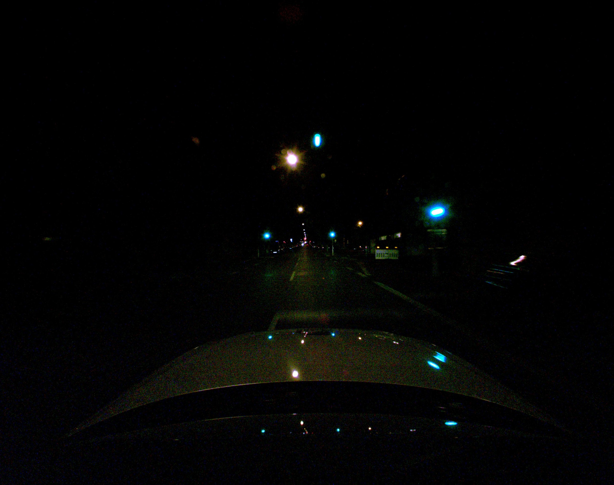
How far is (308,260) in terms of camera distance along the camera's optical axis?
857 inches

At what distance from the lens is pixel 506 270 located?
313cm

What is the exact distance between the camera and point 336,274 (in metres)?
11.7

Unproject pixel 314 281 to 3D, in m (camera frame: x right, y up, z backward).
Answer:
(0.13, -1.62, -9.41)

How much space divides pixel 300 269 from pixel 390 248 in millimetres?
16548

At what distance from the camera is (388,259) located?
68.5 ft

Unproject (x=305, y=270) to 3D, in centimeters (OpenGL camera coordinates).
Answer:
(-35, -171, -1363)

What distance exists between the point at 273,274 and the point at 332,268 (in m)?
3.99

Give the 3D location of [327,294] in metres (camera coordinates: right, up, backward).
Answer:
(0.48, -1.61, -6.94)

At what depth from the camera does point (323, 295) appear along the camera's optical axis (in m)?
6.78

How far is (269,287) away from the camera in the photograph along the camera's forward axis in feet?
27.2

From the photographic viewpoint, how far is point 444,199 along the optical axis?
9.38 metres

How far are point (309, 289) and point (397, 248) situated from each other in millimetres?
19749

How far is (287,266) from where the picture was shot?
54.3 feet

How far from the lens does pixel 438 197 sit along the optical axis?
364 inches
